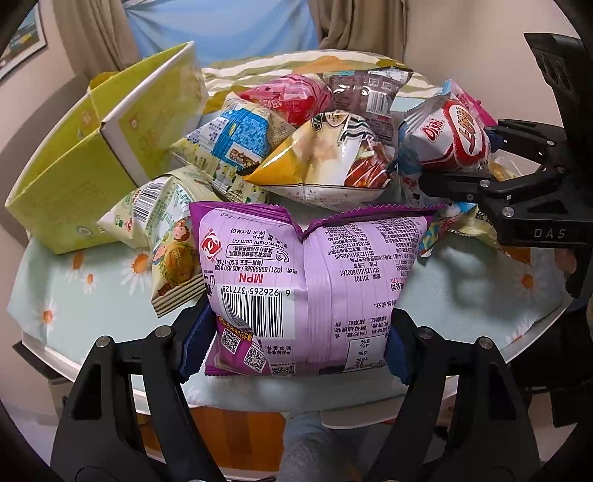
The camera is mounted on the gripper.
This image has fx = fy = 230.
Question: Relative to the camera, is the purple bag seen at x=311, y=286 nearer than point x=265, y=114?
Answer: yes

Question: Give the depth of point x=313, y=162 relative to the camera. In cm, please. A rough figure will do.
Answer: Point x=313, y=162 sits about 16 centimeters away.

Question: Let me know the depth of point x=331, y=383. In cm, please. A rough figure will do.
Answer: Approximately 13 centimeters.

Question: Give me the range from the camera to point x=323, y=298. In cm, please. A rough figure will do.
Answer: Point x=323, y=298 sits about 8 centimeters away.

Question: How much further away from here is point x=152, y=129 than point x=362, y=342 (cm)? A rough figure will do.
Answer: Just about 8 centimeters.

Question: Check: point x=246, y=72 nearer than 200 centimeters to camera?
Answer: yes

